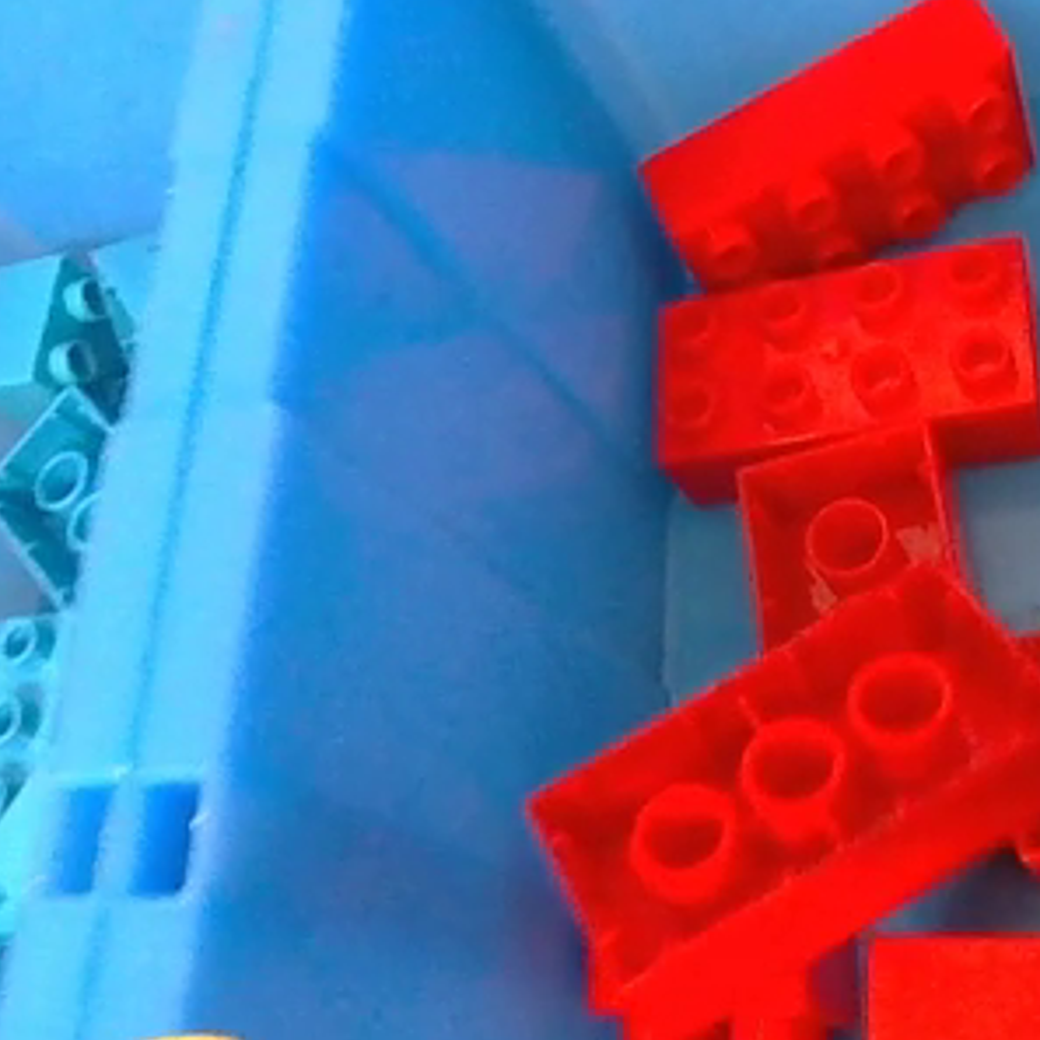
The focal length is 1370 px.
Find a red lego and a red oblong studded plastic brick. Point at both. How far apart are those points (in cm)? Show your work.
Red lego: pixel (856, 155), depth ≈ 22.8 cm
Red oblong studded plastic brick: pixel (912, 341), depth ≈ 22.3 cm
Gap in the image plane ≈ 3.3 cm
Depth gap = 22.8 − 22.3 = 0.5 cm
Total distance = √(gap in the image plane² + depth gap²) = √(3.3² + 0.5²) = 3.3 cm
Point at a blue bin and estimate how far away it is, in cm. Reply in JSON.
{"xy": [351, 19], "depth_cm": 16.9}
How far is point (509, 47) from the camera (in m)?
0.208
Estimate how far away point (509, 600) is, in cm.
18.9
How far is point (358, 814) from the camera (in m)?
0.151
